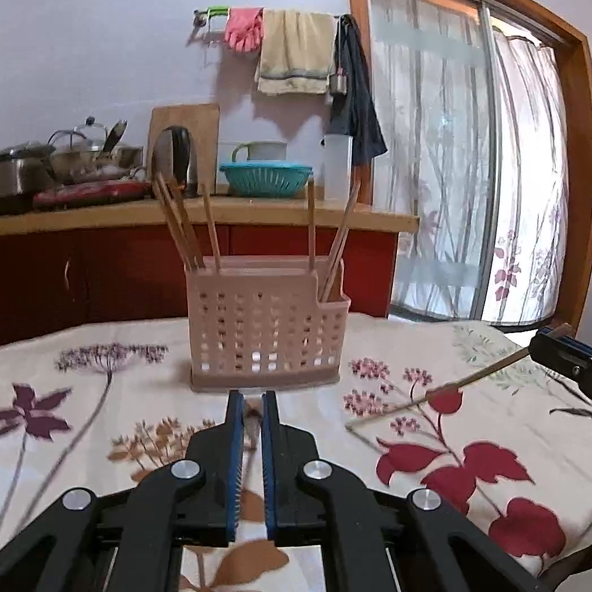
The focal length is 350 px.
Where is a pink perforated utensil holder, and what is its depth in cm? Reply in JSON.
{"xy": [260, 330], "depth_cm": 37.3}
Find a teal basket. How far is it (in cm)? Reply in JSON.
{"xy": [276, 179], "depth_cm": 94.6}
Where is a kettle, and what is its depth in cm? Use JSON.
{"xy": [173, 148], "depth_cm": 89.8}
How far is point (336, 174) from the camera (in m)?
0.97
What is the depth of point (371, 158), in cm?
108.5
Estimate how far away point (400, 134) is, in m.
1.28
